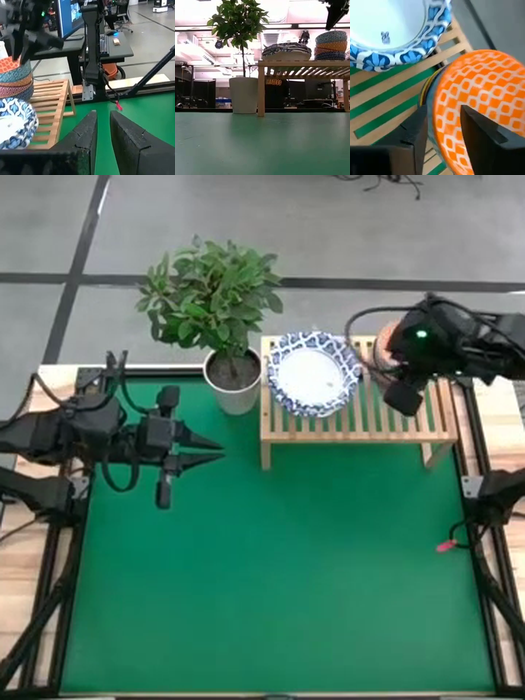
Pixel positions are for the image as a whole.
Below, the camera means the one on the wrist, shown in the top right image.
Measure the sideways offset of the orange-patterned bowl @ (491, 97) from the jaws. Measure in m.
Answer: Looks like 0.056 metres to the right.
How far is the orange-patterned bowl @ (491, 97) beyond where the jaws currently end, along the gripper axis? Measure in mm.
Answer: The orange-patterned bowl @ (491, 97) is 69 millimetres ahead.
